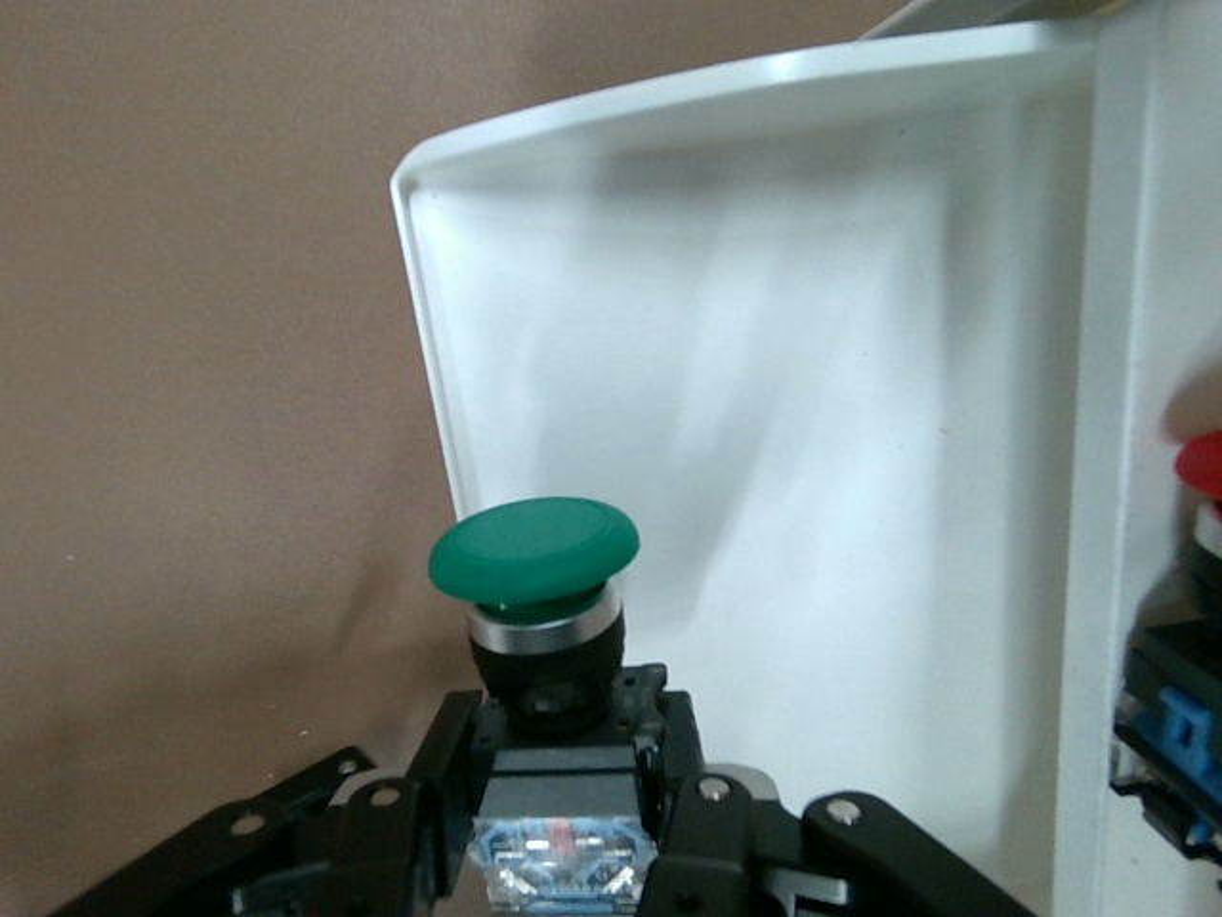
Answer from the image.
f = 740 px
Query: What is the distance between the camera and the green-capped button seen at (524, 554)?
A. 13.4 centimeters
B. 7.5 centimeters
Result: A
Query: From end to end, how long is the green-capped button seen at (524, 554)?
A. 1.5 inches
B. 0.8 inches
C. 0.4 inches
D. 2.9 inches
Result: A
